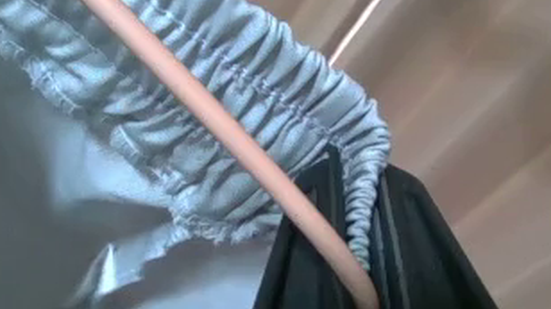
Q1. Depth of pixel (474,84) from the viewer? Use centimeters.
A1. Around 64.6 cm.

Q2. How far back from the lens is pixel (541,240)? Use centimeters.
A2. Roughly 65.3 cm.

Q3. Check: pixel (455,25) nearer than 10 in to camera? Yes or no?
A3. No.

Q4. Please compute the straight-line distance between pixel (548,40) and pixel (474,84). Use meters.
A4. I get 0.090 m.

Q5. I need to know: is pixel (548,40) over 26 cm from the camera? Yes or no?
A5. Yes.

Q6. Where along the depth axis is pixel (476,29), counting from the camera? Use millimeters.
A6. Approximately 624 mm.

